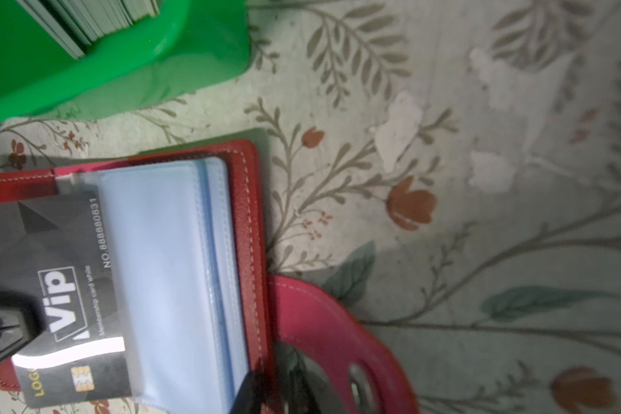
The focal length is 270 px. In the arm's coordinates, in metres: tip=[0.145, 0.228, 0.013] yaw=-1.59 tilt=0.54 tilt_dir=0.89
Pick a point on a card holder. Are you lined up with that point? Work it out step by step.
Card holder: at (250, 247)
Going straight down, the gripper lands at: (273, 385)
Offset right in the image ~ -0.006 m
Offset up in the image ~ 0.047 m
Image right, in the arm's axes = (cos(yaw), sin(yaw)) = (cos(-1.59), sin(-1.59)) = (-0.019, -1.000)
Image up, in the arm's axes = (-sin(yaw), cos(yaw)) = (1.000, -0.019)
Move = offset right * image right + offset up * image up = -0.006 * (-0.019, -1.000) + 0.047 * (1.000, -0.019) = (0.047, 0.005) m
Goal = tip + move = (0.145, 0.228) + (0.047, 0.005) = (0.192, 0.233) m
Length of the move = sqrt(0.047**2 + 0.005**2) = 0.047 m
Lined up (within 0.02 m)? 0.047 >= 0.02, so no
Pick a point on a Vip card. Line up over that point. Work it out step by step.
Vip card: at (71, 268)
Going straight down, the gripper lands at: (273, 385)
Offset right in the image ~ -0.082 m
Offset up in the image ~ 0.034 m
Image right, in the arm's axes = (cos(yaw), sin(yaw)) = (cos(-1.59), sin(-1.59)) = (-0.019, -1.000)
Image up, in the arm's axes = (-sin(yaw), cos(yaw)) = (1.000, -0.019)
Move = offset right * image right + offset up * image up = -0.082 * (-0.019, -1.000) + 0.034 * (1.000, -0.019) = (0.036, 0.081) m
Goal = tip + move = (0.145, 0.228) + (0.036, 0.081) = (0.181, 0.309) m
Length of the move = sqrt(0.036**2 + 0.081**2) = 0.089 m
Lined up before the move (within 0.02 m)? 0.089 >= 0.02, so no
